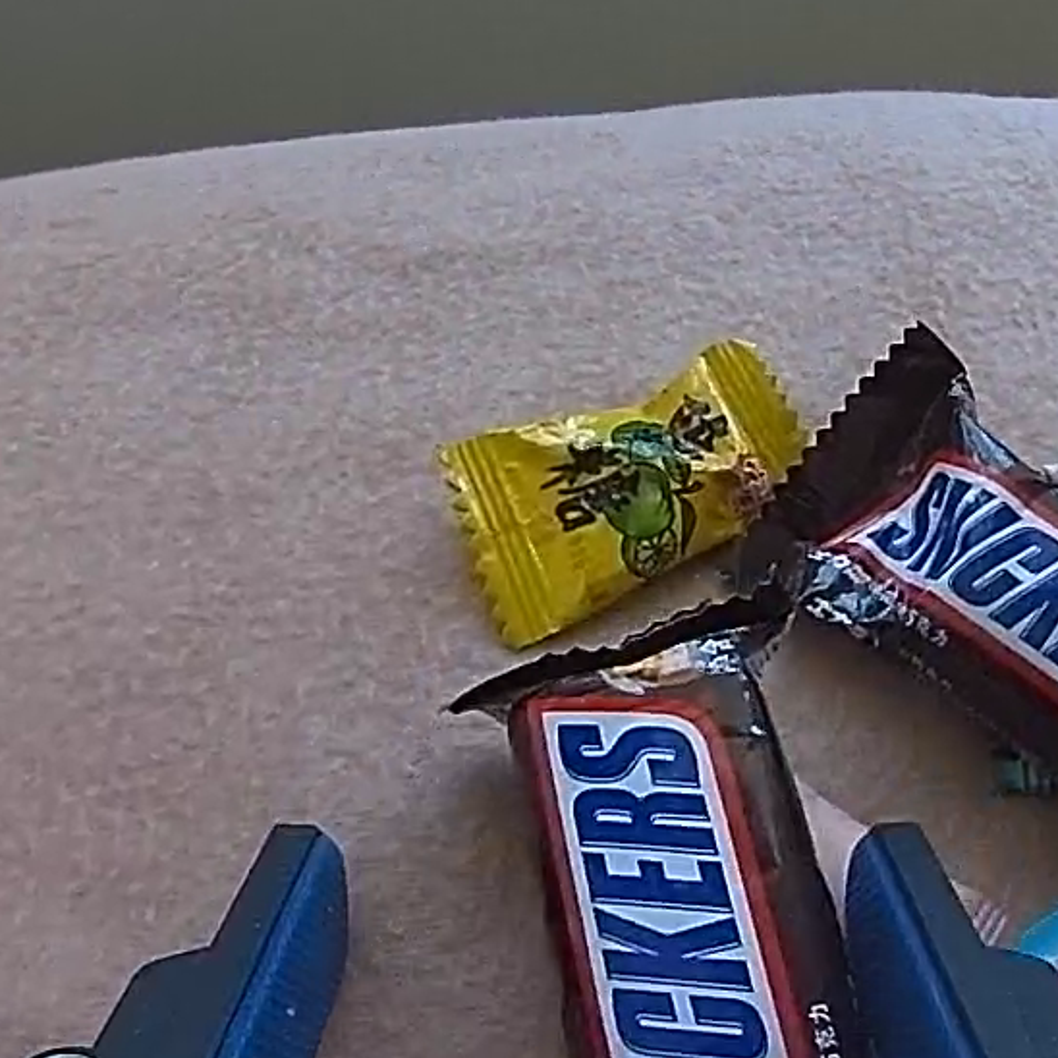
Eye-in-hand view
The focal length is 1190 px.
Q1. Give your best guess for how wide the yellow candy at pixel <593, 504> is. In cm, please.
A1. about 2.3cm

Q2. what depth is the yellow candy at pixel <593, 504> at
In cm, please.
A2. about 14.9cm

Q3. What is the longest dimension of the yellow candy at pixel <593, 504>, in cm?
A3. about 4.6cm

